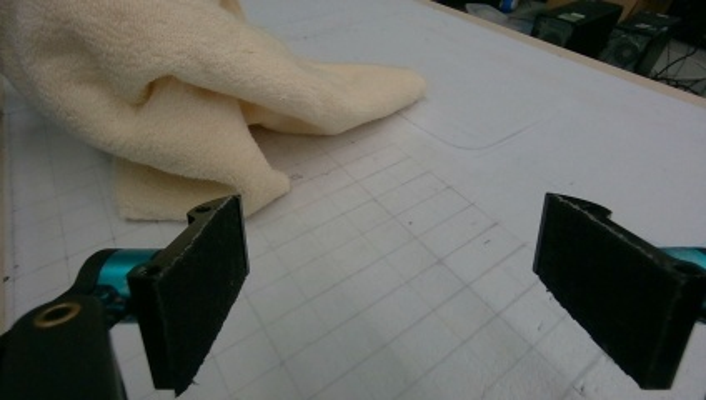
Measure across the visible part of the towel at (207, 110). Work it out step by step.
True size: about 22.7 cm
Edge pixels: (42, 110), (397, 110)
Apparent size = 397 - 42 = 355 px
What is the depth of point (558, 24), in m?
1.420
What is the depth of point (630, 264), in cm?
6.9
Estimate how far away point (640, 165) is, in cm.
25.4
